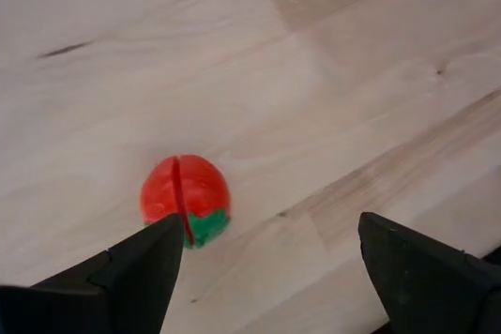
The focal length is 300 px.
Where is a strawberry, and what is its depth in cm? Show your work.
Location: (185, 198)
Edges: (148, 176), (229, 221)
Apparent span = sqrt((229 - 148)**2 + (221 - 176)**2) = 93 px
Physical span ~ 4.4 cm
Depth = focal length * physical span / apparent span = 300 * 4.4 / 93 = 14.2 cm
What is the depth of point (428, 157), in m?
0.20
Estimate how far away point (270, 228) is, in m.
0.18
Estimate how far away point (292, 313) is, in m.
0.18
